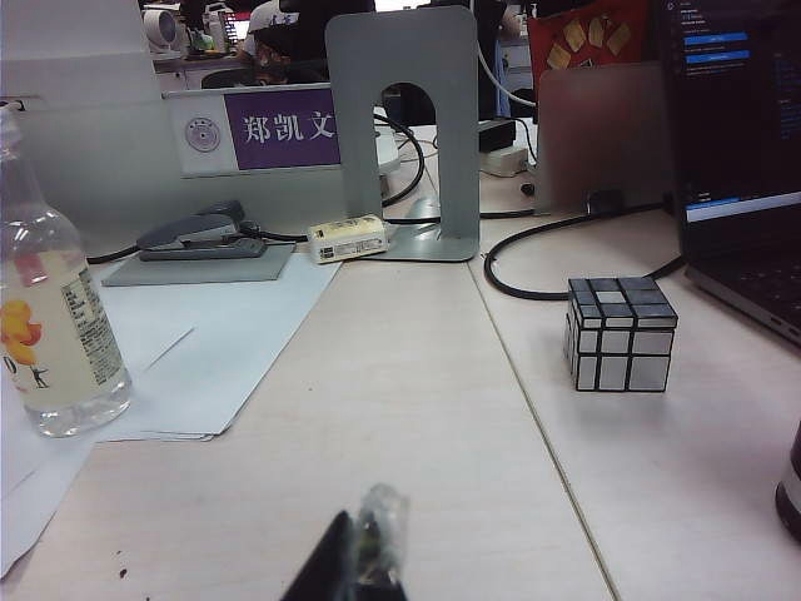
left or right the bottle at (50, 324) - left
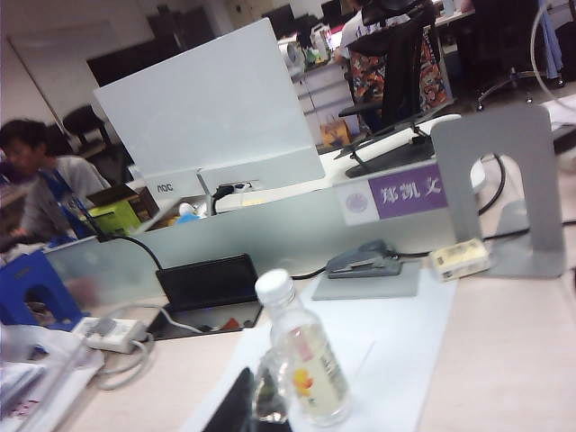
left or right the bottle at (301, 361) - right
